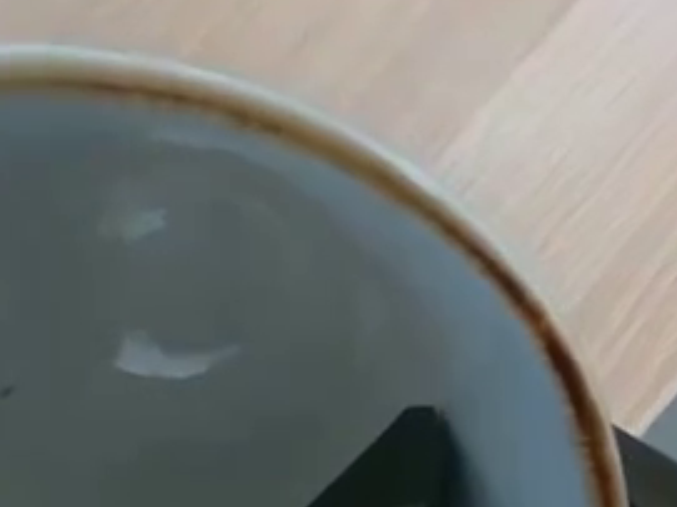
The camera is separated from the surface at <675, 300> by 20 cm.
The segment joining the surface at <46, 403> and the surface at <595, 318> has a length of 13 cm.
The distance from the camera to the surface at <43, 338> comes out to 12 cm.
Relative to the camera, the surface at <595, 318> sits at a depth of 20 cm.
In camera coordinates, the surface at <123, 1> has a depth of 30 cm.
By my estimate, the surface at <46, 403> is 12 cm from the camera.
As the crow flies, the surface at <435, 136> to the surface at <123, 1> is 16 cm.
The estimated depth of the surface at <435, 136> from the camera is 18 cm.
